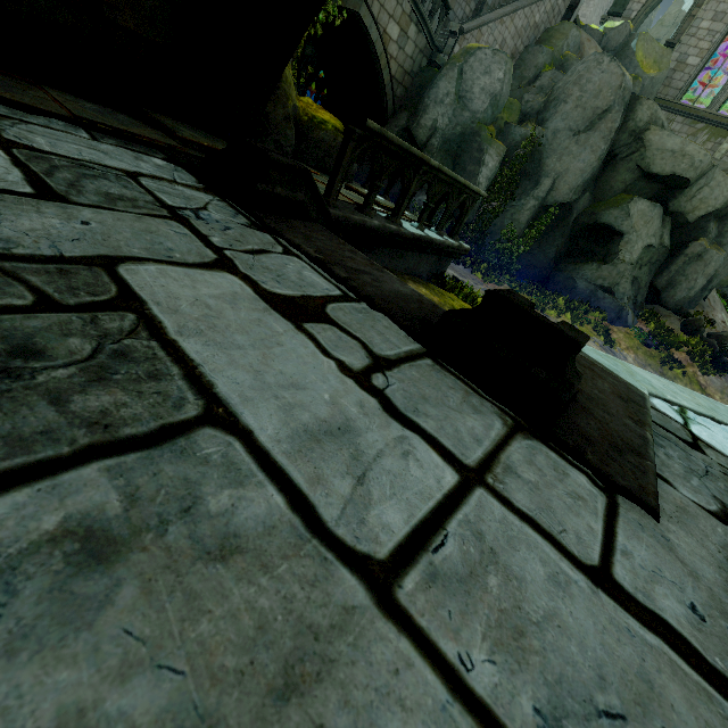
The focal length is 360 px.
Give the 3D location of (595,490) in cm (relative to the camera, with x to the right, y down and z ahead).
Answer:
(91, 50, 143)

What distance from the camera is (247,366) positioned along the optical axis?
114cm

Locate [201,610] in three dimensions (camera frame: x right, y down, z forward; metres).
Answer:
(-0.26, 0.39, 0.58)

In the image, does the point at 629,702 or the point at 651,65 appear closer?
the point at 629,702

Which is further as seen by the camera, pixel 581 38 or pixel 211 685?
pixel 581 38

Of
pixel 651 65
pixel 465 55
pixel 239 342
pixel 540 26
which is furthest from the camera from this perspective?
pixel 651 65

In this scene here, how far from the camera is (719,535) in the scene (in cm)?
156

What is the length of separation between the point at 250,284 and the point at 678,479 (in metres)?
2.35

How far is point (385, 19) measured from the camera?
38.9ft

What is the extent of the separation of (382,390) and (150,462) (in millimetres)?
806

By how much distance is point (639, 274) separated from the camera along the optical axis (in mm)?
15109

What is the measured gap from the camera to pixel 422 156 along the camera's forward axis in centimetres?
465

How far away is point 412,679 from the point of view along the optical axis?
2.05 feet

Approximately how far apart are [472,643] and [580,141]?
17898 millimetres

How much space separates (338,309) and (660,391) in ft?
10.6

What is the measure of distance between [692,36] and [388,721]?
35.8m

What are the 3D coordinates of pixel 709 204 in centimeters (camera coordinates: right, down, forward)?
(1349, -624, 1422)

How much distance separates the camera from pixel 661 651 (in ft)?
2.95

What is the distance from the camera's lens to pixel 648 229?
1382cm

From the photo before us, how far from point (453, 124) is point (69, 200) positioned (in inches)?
615

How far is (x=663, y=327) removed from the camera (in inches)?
571

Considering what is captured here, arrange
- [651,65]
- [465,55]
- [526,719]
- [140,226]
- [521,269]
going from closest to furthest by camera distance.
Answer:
[526,719] → [140,226] → [465,55] → [521,269] → [651,65]
